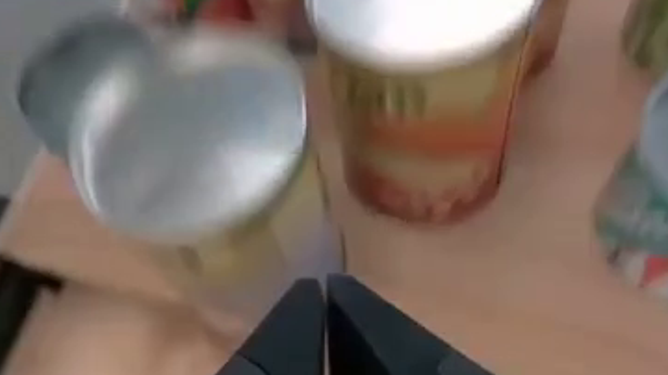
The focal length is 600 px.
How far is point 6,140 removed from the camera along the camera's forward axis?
1.431 m

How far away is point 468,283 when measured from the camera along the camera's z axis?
0.232 m

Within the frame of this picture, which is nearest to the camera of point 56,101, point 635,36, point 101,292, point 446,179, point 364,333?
point 364,333

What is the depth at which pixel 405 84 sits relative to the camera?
17.0 cm

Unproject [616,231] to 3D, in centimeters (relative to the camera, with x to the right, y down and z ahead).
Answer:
(9.5, 1.5, 21.7)

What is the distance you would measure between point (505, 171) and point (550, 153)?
19mm

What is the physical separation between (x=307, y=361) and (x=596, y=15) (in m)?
0.266

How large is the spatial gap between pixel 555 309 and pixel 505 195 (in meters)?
0.048

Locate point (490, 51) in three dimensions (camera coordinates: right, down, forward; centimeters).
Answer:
(4.0, -3.6, 16.3)

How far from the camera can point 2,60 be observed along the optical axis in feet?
5.193

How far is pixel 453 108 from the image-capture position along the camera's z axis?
0.179 m

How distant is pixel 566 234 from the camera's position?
23.7 cm

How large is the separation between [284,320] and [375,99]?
4.18 inches

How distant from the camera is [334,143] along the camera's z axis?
27.1 cm

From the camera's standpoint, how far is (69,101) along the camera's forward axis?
9.37 inches

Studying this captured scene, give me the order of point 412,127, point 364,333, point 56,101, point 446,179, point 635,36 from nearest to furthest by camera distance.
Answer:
point 364,333, point 412,127, point 446,179, point 56,101, point 635,36

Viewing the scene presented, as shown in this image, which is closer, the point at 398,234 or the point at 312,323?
the point at 312,323

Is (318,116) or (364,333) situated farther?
(318,116)

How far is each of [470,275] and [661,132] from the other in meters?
0.080

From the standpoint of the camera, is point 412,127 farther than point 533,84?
No

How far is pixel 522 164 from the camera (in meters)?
0.255

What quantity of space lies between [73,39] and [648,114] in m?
0.218

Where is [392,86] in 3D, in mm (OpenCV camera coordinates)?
(16, -28, 172)
